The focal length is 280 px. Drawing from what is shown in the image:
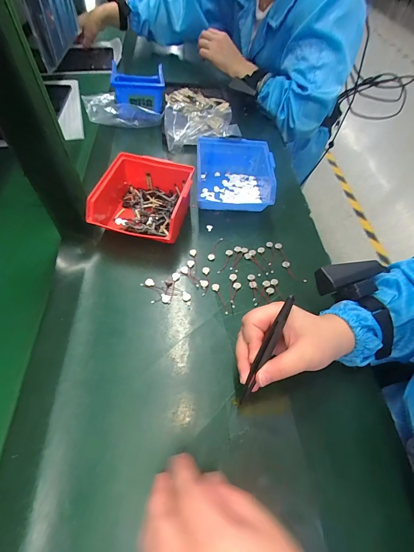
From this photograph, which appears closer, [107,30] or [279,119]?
[279,119]

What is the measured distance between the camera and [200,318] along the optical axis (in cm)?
35.3

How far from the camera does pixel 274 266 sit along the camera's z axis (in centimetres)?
40.5

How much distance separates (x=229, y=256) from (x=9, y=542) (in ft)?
1.187

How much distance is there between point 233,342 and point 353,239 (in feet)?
3.880

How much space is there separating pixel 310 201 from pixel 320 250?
1146 mm

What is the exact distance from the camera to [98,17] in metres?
0.761

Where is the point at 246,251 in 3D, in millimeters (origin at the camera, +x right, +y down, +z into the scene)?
(59, -36, 418)

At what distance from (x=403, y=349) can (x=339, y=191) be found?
1.381 m

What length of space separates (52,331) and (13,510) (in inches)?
6.32

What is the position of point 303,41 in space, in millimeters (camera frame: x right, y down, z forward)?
(170, -412, 493)

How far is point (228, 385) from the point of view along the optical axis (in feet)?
1.021

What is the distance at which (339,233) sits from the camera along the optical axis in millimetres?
1313

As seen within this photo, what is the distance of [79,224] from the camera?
1.225 feet

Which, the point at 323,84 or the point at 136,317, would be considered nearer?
the point at 136,317

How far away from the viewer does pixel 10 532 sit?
229mm

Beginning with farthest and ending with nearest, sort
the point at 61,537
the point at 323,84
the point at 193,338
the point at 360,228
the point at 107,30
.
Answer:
the point at 360,228
the point at 107,30
the point at 323,84
the point at 193,338
the point at 61,537

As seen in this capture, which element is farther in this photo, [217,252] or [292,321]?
[217,252]

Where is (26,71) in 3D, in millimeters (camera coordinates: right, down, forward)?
(-158, -180, 247)

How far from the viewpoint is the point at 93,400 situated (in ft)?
0.952

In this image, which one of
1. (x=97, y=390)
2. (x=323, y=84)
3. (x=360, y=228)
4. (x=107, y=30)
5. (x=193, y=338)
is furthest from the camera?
(x=360, y=228)

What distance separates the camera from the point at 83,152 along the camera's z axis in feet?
1.865

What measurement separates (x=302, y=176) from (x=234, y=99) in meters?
0.334
